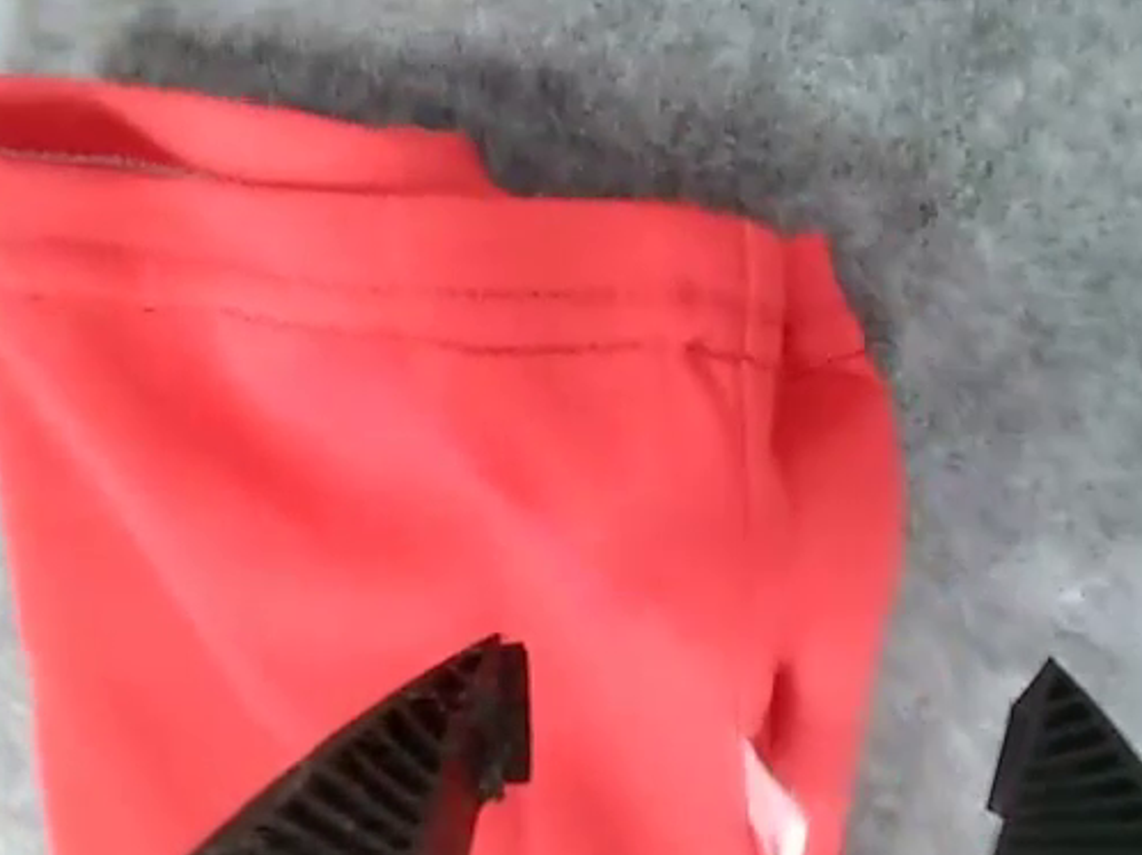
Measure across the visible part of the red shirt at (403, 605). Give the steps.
True size ~ 15.0 cm
Endpoints: (6, 541), (871, 682)
Apparent size = sqrt((871 - 6)**2 + (682 - 541)**2) = 876 px
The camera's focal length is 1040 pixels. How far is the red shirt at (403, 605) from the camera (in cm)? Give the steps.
Depth = focal length * true size / apparent size = 1040 * 15.0 / 876 = 17.8 cm
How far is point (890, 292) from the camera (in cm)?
14.8
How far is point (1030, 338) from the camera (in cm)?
14.4
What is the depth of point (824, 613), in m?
0.168
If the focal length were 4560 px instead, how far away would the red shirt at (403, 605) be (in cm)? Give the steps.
Depth = focal length * true size / apparent size = 4560 * 15.0 / 876 = 78.1 cm
